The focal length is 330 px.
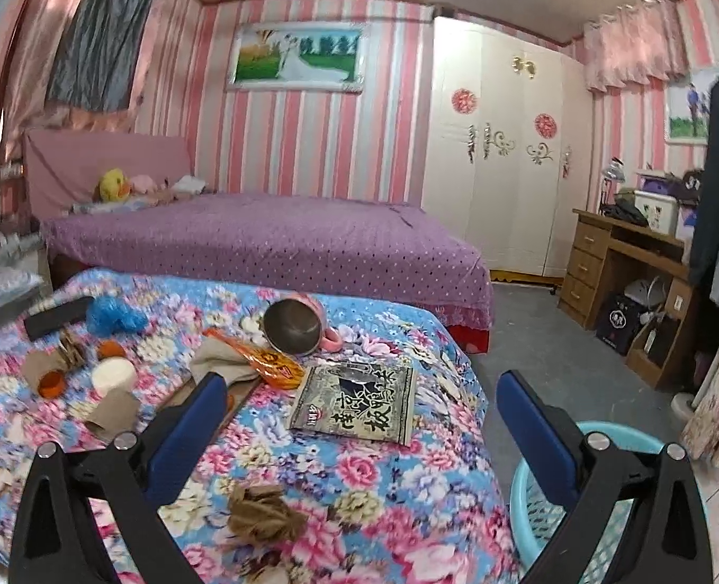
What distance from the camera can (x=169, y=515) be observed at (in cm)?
17.0

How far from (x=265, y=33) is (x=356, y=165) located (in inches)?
66.22

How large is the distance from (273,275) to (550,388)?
3.964ft

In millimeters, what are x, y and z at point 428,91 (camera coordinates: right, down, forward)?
(593, -1714, 2385)

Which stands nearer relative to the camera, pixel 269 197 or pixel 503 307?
pixel 503 307

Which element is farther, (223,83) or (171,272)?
(223,83)

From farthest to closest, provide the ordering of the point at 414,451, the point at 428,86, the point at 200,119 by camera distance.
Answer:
the point at 200,119 → the point at 428,86 → the point at 414,451

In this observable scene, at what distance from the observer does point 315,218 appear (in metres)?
1.540

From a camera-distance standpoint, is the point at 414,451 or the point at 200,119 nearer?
the point at 414,451

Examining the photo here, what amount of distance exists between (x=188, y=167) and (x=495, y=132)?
2830 mm

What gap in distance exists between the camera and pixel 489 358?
140.5 centimetres

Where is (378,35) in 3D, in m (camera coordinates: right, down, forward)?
(0.182, -2.417, 2.380)

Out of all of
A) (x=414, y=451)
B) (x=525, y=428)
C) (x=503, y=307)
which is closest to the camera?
(x=525, y=428)

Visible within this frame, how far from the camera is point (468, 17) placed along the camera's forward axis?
7.381 feet

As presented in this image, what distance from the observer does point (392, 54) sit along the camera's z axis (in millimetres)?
2457

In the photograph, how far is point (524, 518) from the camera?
0.184 meters

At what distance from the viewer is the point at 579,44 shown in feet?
6.555

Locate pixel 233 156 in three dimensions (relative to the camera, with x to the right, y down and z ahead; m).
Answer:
(-1.216, -1.288, 2.787)

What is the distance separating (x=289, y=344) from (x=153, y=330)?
0.213m

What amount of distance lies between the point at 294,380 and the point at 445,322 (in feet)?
2.936

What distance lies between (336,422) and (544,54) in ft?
10.288

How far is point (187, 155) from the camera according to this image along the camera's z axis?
271.4 centimetres

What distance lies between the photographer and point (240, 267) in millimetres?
1085
